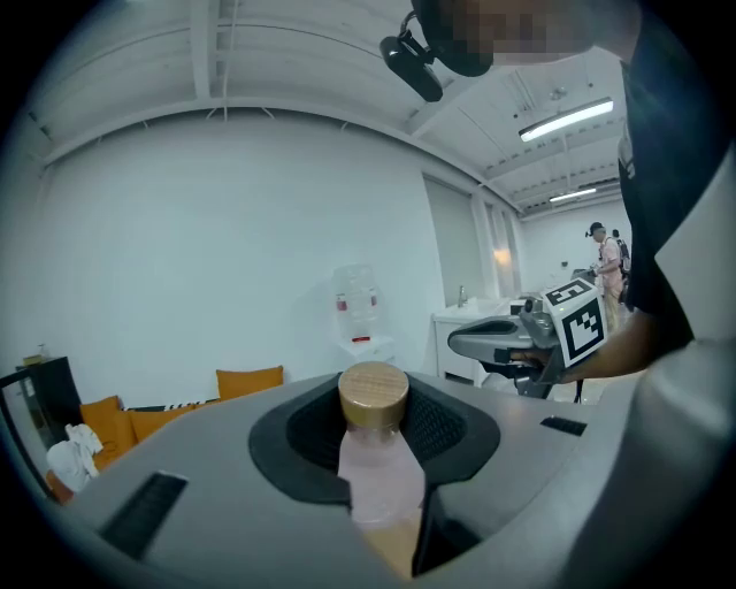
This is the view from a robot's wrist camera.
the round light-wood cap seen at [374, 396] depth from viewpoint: 6.5 centimetres
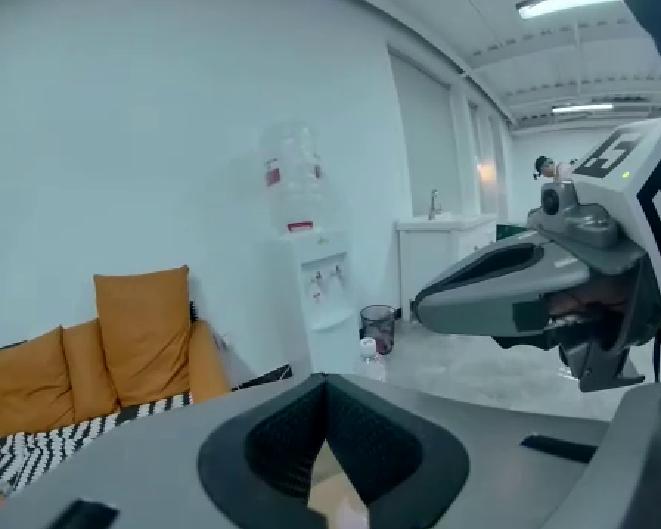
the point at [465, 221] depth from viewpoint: 139.1 centimetres
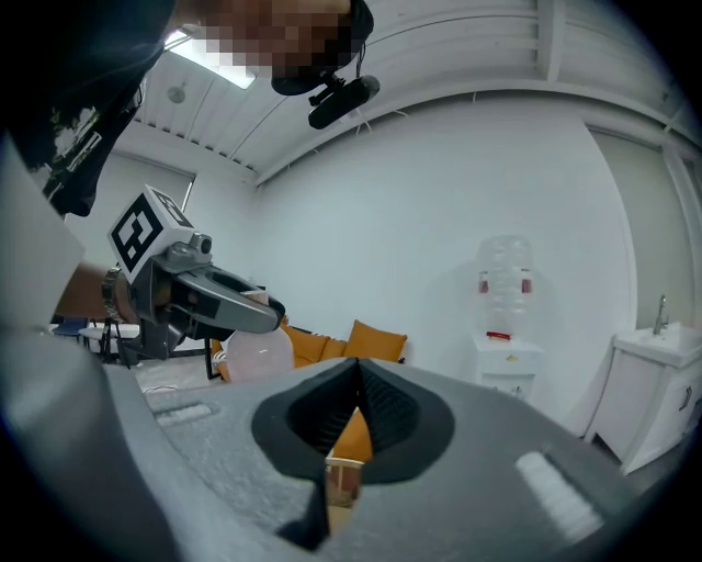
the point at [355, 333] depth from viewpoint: 121.6 centimetres
